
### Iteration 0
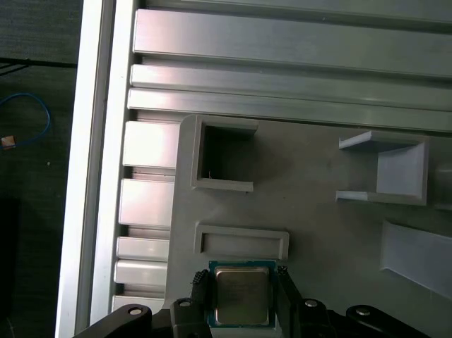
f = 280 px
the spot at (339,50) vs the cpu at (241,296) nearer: the cpu at (241,296)
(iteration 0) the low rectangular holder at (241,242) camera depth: 0.177m

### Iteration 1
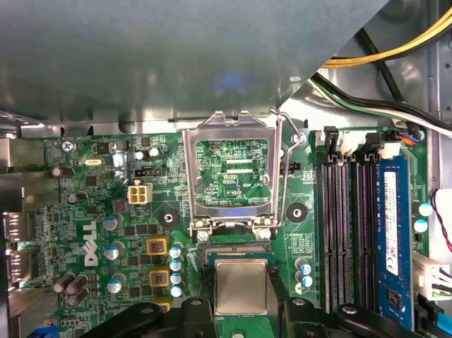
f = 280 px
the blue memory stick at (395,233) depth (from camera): 0.146m
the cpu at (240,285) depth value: 0.158m
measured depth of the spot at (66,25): 0.056m
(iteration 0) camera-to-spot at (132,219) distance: 0.191m
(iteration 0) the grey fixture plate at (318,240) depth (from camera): 0.187m
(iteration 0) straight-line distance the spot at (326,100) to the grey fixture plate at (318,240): 0.098m
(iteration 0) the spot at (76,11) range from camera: 1.057m
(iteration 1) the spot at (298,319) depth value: 0.094m
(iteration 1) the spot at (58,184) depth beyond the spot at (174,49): 0.094m
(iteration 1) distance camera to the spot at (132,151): 0.164m
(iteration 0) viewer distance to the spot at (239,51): 0.196m
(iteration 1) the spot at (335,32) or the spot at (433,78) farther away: the spot at (433,78)
